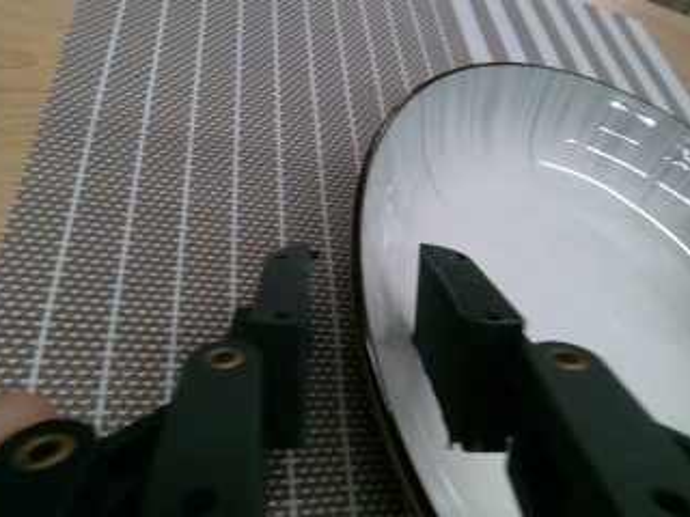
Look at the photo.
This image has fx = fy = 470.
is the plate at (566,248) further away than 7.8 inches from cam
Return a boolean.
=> false
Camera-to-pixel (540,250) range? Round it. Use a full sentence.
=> Pixel (540,250) appears at a camera distance of 6 inches.
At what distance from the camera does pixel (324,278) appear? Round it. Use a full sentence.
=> The depth of pixel (324,278) is 5 inches.
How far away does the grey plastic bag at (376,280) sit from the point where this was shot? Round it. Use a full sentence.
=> There isn't a grey plastic bag in this view.
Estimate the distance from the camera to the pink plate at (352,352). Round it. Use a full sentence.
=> There isn't a pink plate in this view.
